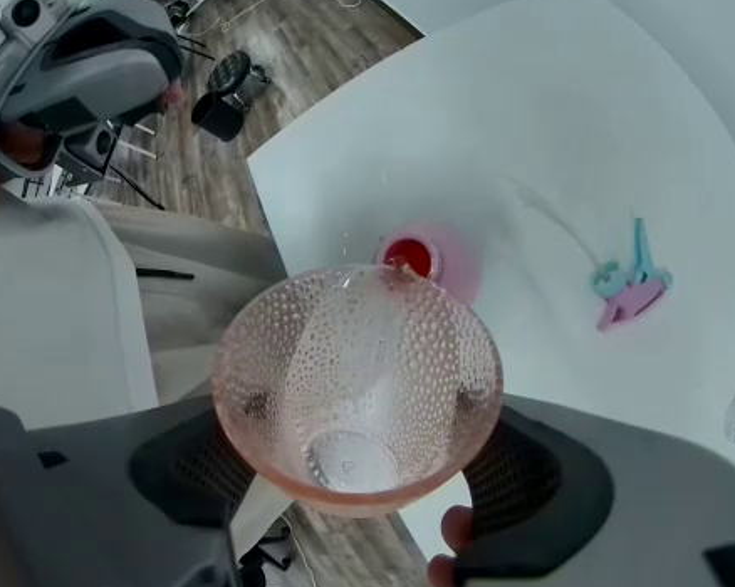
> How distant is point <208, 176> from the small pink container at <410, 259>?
Approximately 186.2 centimeters.
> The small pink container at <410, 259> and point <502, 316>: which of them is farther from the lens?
The farther one is point <502, 316>.
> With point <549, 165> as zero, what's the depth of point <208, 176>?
121.9 centimeters behind.
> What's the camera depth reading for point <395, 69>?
Roughly 24.9 centimeters from the viewpoint.
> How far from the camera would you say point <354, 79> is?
The camera is 26.6 centimeters from point <354, 79>.
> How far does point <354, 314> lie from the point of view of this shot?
9.5 centimeters.
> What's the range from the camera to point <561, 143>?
Looks like 19.8 centimeters.
